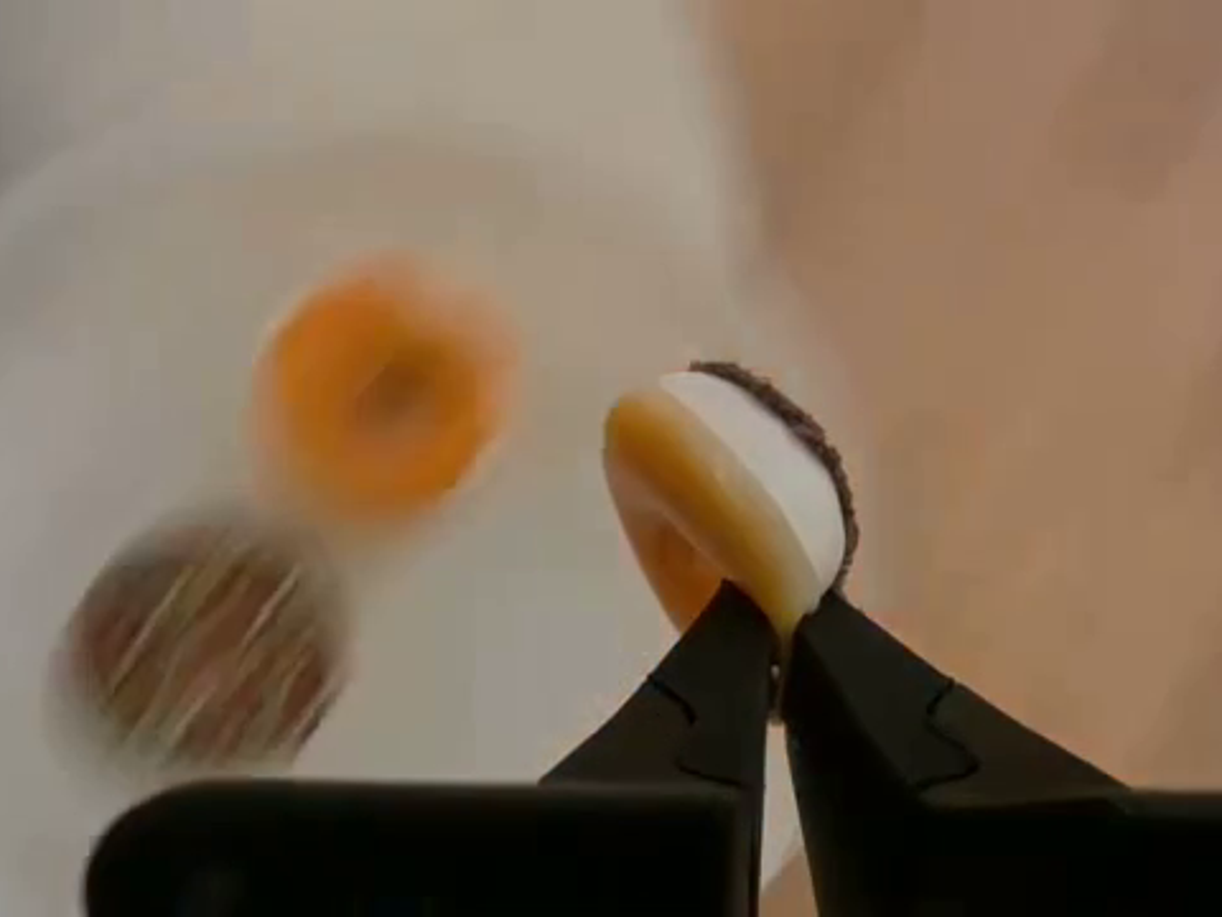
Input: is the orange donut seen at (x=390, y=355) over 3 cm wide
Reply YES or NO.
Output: YES.
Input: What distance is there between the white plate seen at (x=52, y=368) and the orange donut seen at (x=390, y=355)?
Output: 5.4 cm.
